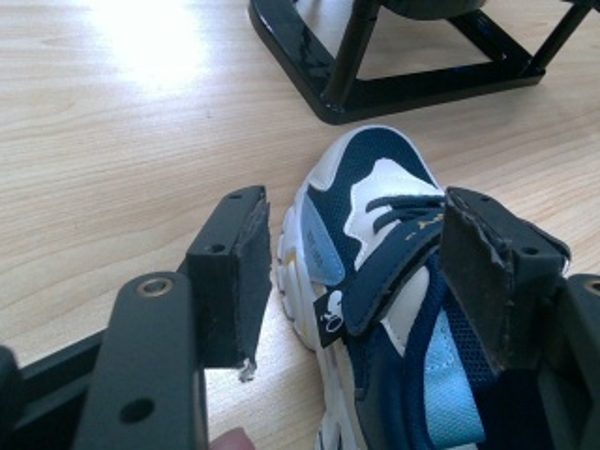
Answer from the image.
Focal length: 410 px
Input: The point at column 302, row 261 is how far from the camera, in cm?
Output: 19.0 centimeters
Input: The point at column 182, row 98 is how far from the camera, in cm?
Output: 27.2 centimeters
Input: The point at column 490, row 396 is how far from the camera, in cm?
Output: 13.3 centimeters
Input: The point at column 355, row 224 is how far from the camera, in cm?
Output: 17.7 centimeters
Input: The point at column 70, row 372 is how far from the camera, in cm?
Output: 6.9 centimeters
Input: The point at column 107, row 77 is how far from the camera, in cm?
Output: 26.8 centimeters
